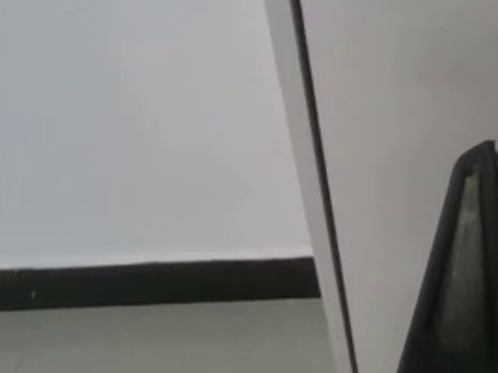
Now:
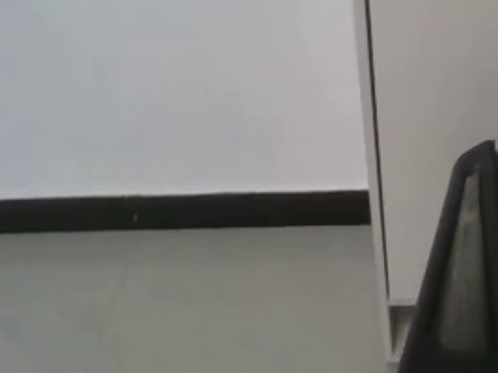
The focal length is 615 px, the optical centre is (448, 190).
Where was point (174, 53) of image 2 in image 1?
[43, 75]
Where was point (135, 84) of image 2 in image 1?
out of view
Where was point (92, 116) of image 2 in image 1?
out of view
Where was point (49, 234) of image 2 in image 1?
out of view
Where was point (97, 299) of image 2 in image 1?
out of view
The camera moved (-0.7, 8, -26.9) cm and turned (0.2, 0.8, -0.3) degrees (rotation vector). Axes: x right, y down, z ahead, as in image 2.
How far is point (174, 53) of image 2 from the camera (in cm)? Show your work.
Same point in image 1: (43, 75)
Lens distortion: small
With the camera's turn undone = (43, 75) rotated by (-0.2, -0.8, 0.3) degrees = (31, 74)
Disparity in x = 31 - 174 = -143 px
Pixels from centre = 31 - 448 = -417 px
Depth = (focal length * move right - pixels from centre * move ahead) / disparity = (615 * (-0.7) - (-417) * (-26.9)) / (-143) = (-430.5 - 11217.3) / (-143) = -11647.8 / (-143) = 81.5 cm
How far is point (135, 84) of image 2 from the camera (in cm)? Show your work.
Same point in image 1: out of view, so can't triangulate
Estimated depth ~ 83.8 cm
